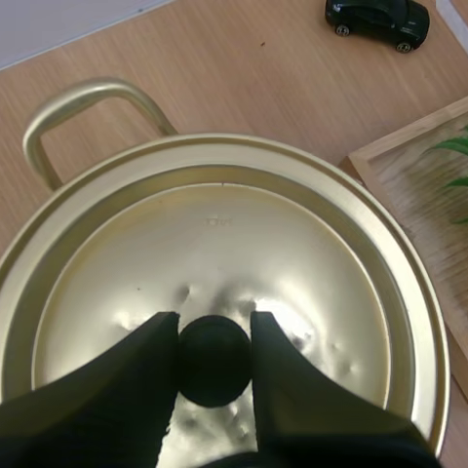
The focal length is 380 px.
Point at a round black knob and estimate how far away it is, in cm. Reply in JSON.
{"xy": [214, 362], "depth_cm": 11.6}
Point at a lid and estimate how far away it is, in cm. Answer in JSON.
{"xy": [228, 234], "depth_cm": 15.0}
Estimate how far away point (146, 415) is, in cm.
9.3
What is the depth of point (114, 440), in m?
0.075
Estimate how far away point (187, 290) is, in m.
0.143
